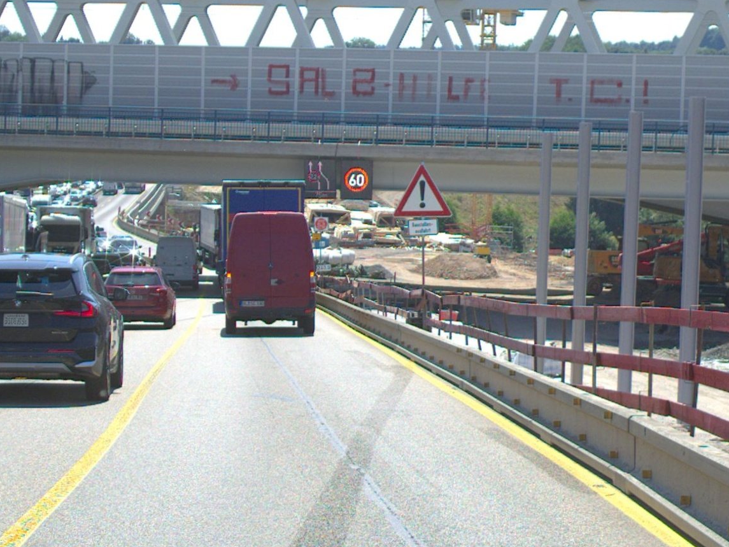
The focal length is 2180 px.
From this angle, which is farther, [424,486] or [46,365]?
[46,365]

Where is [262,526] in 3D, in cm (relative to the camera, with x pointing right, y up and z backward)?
(-59, -146, -1263)

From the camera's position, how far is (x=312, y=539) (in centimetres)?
1209

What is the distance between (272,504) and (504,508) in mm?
1488

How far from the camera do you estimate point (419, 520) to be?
1303 centimetres

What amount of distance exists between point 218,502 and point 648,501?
281 centimetres

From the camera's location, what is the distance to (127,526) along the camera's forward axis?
41.4 ft

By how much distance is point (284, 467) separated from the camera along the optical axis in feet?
53.8

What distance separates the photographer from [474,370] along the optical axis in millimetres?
28293

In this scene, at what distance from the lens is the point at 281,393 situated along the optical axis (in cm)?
2525

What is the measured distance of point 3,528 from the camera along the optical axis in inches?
490

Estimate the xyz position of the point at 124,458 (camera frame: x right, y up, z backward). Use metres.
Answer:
(-1.86, -1.43, -16.87)

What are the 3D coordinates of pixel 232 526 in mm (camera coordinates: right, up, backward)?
(-768, -1463, -12706)

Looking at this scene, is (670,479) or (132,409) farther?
(132,409)

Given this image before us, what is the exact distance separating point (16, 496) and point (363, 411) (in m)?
8.69

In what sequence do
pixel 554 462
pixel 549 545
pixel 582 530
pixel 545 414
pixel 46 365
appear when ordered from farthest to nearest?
1. pixel 46 365
2. pixel 545 414
3. pixel 554 462
4. pixel 582 530
5. pixel 549 545

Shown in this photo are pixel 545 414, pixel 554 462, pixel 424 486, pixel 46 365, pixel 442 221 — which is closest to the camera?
pixel 424 486

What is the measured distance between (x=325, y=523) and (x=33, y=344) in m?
10.2

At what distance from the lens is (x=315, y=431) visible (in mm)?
19920

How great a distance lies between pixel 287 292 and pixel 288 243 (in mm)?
1019

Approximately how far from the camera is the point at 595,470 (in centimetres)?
1627

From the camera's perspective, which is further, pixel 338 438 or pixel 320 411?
pixel 320 411

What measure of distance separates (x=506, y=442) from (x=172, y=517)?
607cm
